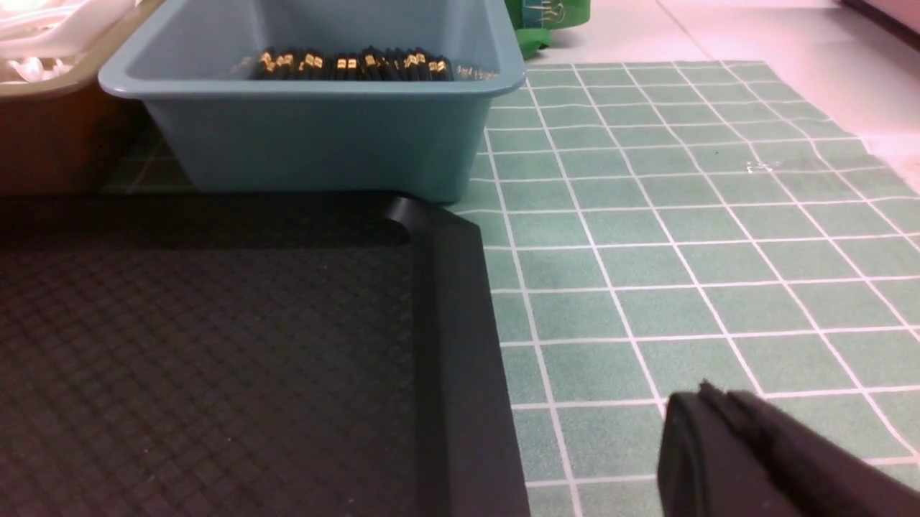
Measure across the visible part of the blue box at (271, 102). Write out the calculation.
Physical span ≈ 18.4 cm
Opposite edges: (143, 102), (491, 102)
Span in pixels = 491 - 143 = 348 px
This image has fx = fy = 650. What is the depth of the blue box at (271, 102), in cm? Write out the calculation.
Depth = focal length · physical span / span in pixels = 650 · 18.4 / 348 = 34.4 cm
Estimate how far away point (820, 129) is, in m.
0.543
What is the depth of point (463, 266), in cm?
32.5
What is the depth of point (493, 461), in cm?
23.5
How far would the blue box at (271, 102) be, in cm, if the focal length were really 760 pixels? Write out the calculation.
Depth = focal length · physical span / span in pixels = 760 · 18.4 / 348 = 40.2 cm
